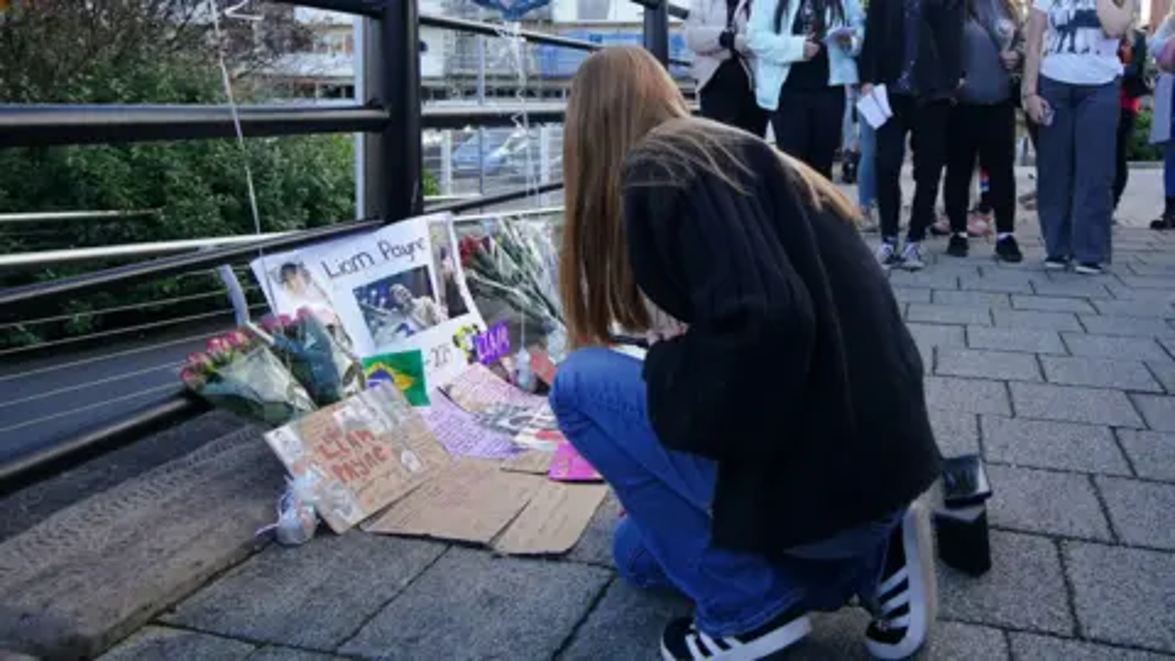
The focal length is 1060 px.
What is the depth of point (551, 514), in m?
2.506
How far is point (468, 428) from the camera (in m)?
3.092
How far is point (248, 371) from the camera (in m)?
2.658
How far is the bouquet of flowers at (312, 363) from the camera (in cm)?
282.2
